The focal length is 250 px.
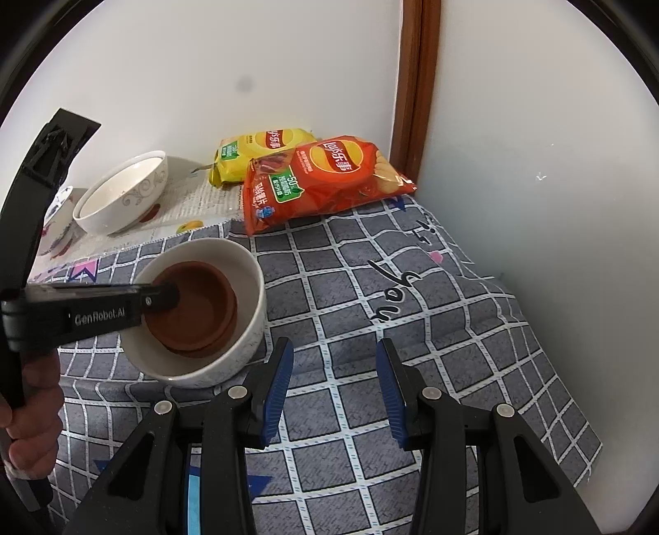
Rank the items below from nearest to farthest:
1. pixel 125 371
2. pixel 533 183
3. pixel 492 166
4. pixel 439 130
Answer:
pixel 125 371 < pixel 533 183 < pixel 492 166 < pixel 439 130

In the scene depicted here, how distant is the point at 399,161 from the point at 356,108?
150 millimetres

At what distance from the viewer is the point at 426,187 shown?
0.48 m

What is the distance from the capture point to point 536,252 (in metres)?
0.26

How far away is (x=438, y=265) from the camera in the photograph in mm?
229

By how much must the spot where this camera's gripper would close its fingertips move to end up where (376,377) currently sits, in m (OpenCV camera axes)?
(0.030, 0.036, 0.051)

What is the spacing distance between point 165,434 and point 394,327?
16.7cm

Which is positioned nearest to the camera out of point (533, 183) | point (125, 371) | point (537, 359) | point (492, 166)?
point (125, 371)

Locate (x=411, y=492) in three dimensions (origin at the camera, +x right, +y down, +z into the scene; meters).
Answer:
(0.052, 0.145, 0.122)

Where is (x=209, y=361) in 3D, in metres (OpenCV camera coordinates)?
(-0.092, 0.059, 0.163)

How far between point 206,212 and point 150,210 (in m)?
0.13

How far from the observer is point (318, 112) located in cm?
40.4

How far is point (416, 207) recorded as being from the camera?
308mm

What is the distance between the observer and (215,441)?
0.173 feet

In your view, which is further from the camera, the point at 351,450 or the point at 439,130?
the point at 439,130

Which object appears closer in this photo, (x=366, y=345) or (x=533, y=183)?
(x=366, y=345)

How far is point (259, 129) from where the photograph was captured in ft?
1.31

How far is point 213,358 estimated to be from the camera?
0.540 feet

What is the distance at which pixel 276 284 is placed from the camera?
8.97 inches

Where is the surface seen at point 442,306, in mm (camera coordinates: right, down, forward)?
(91, 22, 199)

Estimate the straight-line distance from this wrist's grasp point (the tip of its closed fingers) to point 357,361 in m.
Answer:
0.07

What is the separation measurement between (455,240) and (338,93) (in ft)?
1.17

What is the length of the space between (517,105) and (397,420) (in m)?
0.37

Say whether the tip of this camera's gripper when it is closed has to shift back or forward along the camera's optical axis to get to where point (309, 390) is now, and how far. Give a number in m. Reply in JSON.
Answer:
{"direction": "forward", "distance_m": 0.043}

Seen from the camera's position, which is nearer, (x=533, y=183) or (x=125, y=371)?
(x=125, y=371)

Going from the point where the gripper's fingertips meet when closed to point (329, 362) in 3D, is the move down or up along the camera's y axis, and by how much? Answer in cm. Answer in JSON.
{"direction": "down", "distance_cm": 2.4}

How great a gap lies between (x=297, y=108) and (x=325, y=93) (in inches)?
2.36
